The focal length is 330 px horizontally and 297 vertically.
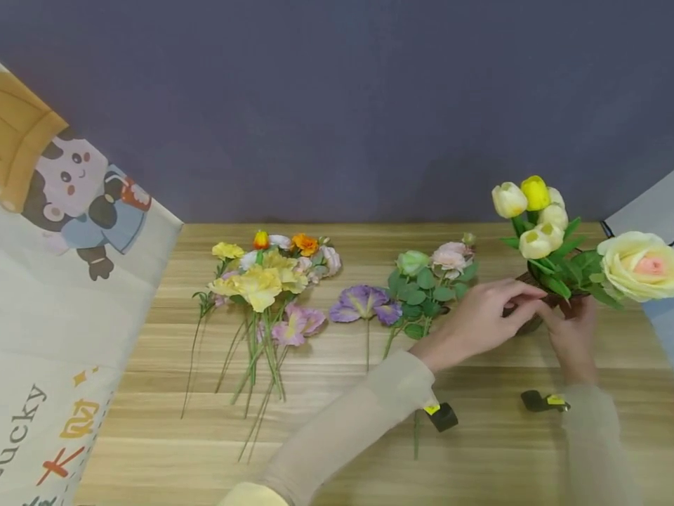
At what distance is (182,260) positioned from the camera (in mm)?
764

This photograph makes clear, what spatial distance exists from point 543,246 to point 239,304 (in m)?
0.551

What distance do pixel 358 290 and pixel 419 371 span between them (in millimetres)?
302

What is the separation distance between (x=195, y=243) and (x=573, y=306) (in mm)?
763

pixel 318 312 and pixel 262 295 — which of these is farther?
pixel 318 312

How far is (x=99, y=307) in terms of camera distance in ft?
1.947

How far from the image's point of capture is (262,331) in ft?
2.079

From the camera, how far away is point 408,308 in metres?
0.645

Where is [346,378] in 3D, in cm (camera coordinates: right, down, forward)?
(1.7, 25.3, 59.5)

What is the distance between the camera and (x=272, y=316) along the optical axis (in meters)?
0.658

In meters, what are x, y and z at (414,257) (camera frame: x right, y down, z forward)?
(0.156, 0.009, 0.657)

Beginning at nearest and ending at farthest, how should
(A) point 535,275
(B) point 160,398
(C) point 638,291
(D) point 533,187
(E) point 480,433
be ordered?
(C) point 638,291 < (D) point 533,187 < (A) point 535,275 < (E) point 480,433 < (B) point 160,398

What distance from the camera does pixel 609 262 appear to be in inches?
12.99

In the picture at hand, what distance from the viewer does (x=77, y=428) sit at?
0.549m

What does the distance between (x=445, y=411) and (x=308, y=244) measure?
1.450 feet

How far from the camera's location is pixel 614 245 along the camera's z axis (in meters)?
0.329

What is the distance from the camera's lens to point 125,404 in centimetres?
60.0

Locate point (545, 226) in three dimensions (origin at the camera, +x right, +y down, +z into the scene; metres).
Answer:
(0.239, -0.033, 0.365)

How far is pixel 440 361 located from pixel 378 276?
1.171ft

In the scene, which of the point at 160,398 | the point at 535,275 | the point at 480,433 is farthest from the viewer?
the point at 160,398

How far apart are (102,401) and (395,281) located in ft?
1.936

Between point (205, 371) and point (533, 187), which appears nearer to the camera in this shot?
point (533, 187)

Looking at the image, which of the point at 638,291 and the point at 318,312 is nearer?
the point at 638,291
